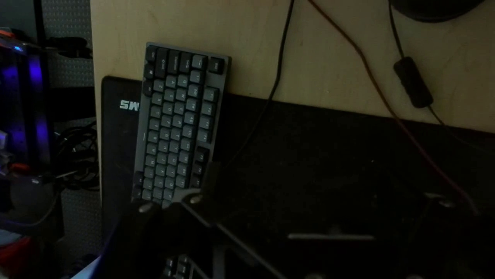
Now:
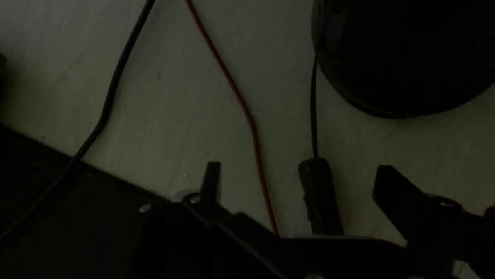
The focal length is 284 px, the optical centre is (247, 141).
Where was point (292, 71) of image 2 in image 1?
[376, 14]
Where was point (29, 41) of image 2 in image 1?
[234, 48]
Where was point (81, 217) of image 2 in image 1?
[277, 129]
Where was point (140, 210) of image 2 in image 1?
on the gripper
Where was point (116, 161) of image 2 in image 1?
[289, 95]
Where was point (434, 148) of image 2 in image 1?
[483, 28]
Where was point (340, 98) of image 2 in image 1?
[409, 19]
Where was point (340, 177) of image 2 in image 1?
[422, 65]
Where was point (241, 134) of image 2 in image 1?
[354, 59]
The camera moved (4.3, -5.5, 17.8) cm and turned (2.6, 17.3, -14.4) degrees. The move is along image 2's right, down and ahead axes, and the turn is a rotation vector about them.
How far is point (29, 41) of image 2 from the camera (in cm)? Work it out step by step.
In image 1: (234, 48)
Lens distortion: small
Without the rotation = (234, 48) rotated by (-2.6, -17.3, 14.4) degrees = (169, 47)
Disparity in x = 169 - 29 = 140 px
Pixels from centre = 169 - 247 = -78 px
Depth = (focal length * move right - pixels from centre * move ahead) / disparity = (284 * 4.3 - (-78) * 17.8) / 140 = (1221.2 - (-1388.4)) / 140 = 2609.6 / 140 = 18.6 cm
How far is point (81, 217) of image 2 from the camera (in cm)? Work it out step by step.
In image 1: (277, 129)
Lens distortion: small
Without the rotation = (277, 129) rotated by (-2.6, -17.3, 14.4) degrees = (192, 139)
Disparity in x = 192 - 81 = 111 px
Pixels from centre = 192 - 247 = -55 px
Depth = (focal length * move right - pixels from centre * move ahead) / disparity = (284 * 4.3 - (-55) * 17.8) / 111 = (1221.2 - (-979)) / 111 = 2200.2 / 111 = 19.8 cm
